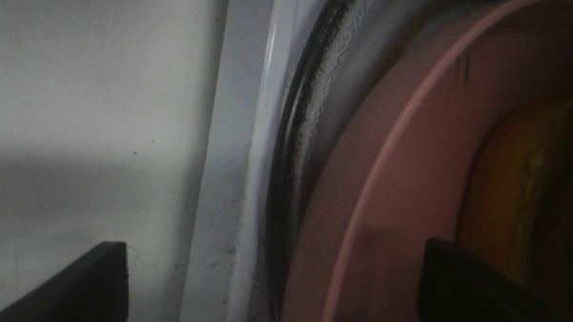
Query: How far in front of the tool tip does the burger at column 529, row 178 sit along the approach axis, ignoring sideways offset?
Result: approx. 5.2cm
Query: Could you tell me how far to the left or right the burger at column 529, row 178 is from the fingers?
Result: right by 9.1cm
Query: Looking through the gripper camera, what's the vertical distance between the gripper's aim line and the burger at column 529, row 178?
Result: up by 0.2cm
